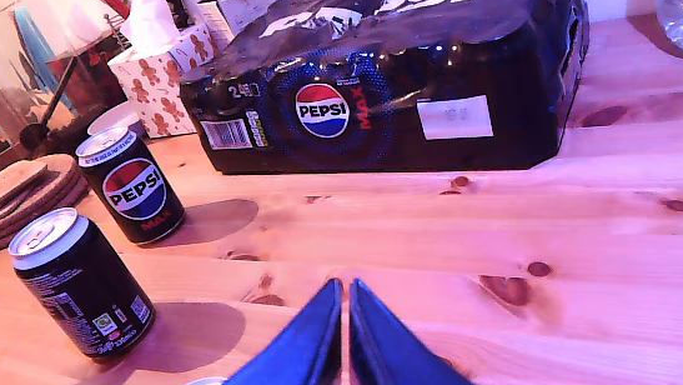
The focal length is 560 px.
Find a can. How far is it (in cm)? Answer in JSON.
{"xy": [122, 174], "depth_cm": 54.8}
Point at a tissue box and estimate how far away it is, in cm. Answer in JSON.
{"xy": [147, 78], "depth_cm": 77.4}
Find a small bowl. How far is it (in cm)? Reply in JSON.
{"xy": [120, 115], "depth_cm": 91.5}
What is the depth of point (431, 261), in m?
0.429
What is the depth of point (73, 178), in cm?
76.5
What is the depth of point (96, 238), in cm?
43.9
